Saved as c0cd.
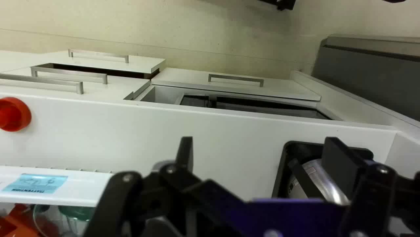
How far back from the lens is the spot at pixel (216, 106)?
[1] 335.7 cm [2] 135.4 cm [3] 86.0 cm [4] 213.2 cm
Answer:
3
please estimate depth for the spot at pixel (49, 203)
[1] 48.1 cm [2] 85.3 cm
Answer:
1
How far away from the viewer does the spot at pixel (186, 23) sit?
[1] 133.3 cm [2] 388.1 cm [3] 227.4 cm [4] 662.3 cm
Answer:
1
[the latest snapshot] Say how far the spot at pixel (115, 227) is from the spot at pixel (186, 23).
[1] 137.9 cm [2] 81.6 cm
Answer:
1
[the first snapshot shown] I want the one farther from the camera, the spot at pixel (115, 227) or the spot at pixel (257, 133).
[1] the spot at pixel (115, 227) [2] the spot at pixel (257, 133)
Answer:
2
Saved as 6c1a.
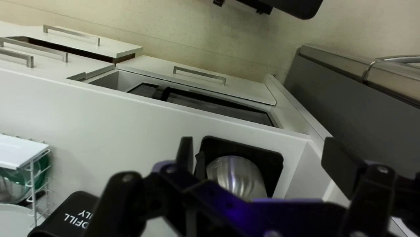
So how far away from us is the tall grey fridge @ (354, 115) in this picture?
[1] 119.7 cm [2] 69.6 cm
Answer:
2
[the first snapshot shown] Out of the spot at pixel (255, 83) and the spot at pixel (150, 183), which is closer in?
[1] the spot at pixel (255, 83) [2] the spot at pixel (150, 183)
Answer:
2
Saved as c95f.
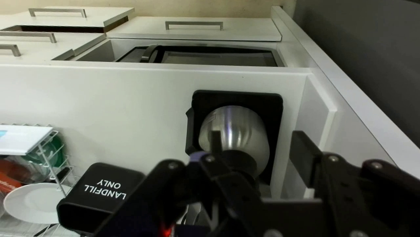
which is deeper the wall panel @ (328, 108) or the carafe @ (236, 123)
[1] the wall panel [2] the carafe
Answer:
2
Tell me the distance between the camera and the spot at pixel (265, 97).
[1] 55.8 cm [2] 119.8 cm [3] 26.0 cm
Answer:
1
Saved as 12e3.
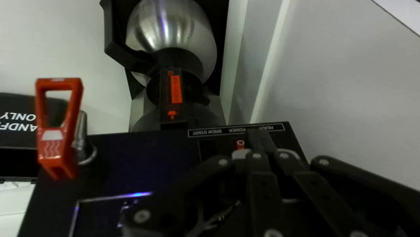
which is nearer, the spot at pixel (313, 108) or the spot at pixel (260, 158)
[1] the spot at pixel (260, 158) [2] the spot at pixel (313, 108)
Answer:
1
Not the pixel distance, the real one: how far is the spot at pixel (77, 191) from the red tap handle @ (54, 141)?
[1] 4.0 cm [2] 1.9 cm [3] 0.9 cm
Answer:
1
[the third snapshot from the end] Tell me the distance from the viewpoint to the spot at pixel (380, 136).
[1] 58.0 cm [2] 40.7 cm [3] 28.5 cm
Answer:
1
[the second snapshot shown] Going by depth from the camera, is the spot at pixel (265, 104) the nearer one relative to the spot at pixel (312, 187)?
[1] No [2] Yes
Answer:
1
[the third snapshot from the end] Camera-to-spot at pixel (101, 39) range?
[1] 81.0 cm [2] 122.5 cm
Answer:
2
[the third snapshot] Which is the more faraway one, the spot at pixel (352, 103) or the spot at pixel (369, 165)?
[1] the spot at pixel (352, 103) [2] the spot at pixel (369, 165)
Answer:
1
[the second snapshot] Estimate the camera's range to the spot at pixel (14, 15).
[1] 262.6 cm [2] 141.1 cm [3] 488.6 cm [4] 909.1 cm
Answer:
2
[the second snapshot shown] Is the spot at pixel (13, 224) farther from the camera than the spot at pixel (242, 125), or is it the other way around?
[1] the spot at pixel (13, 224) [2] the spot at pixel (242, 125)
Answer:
1
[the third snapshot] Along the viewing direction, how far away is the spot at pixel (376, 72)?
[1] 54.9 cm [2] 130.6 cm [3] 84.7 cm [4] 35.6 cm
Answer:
1
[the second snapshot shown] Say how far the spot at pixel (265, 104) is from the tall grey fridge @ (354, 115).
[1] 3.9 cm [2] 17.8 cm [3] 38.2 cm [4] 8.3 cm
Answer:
3
